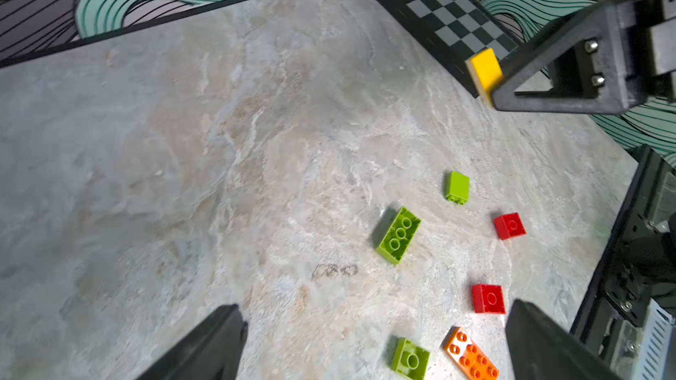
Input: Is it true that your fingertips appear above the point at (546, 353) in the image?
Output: Yes
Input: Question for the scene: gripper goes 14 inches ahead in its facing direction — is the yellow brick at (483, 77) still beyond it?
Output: No
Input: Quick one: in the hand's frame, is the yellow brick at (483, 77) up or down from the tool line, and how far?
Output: Up: 1.6 inches
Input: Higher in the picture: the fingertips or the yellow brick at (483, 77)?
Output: The yellow brick at (483, 77)
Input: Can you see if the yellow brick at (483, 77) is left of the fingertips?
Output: No
